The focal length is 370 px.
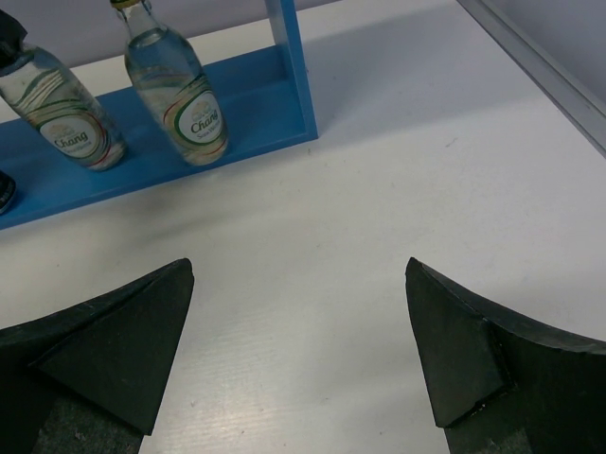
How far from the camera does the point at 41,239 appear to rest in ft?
1.305

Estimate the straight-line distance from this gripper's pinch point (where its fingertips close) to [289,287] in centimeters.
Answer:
17.7

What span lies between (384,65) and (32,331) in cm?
48.6

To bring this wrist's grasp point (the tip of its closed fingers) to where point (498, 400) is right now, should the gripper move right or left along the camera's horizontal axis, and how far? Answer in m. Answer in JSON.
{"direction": "right", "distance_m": 0.044}

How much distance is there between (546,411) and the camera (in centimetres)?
6.1

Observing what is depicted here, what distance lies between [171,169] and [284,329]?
229 millimetres

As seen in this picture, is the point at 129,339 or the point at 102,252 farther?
the point at 102,252

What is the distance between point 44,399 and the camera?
68 millimetres

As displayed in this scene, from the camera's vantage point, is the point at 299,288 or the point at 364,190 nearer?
the point at 299,288

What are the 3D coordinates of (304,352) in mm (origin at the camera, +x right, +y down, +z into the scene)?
(-5, 99, 289)

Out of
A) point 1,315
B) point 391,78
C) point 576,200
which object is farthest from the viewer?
point 391,78

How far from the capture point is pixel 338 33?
0.538m

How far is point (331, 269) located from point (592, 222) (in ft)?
0.737

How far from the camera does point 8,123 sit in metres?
0.520

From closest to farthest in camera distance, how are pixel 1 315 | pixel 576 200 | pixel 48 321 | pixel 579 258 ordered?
pixel 48 321, pixel 579 258, pixel 576 200, pixel 1 315

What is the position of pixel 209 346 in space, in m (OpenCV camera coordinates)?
(-0.083, 0.099, 0.303)

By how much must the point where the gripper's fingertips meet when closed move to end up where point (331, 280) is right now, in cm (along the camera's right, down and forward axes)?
(2.3, 2.9, 17.1)

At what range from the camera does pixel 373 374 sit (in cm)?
27.2

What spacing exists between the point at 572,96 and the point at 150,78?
44.2 cm

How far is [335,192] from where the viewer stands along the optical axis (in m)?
0.373

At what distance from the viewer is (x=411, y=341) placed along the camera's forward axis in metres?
0.281

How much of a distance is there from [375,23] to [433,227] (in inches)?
14.25

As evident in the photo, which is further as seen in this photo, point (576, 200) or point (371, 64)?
point (371, 64)

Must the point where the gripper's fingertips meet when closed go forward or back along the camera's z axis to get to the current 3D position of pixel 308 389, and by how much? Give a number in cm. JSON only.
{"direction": "forward", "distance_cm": 12.4}

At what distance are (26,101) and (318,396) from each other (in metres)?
0.359

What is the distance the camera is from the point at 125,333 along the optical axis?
97 mm

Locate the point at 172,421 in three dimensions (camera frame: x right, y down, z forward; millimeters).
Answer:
(-103, 146, 275)
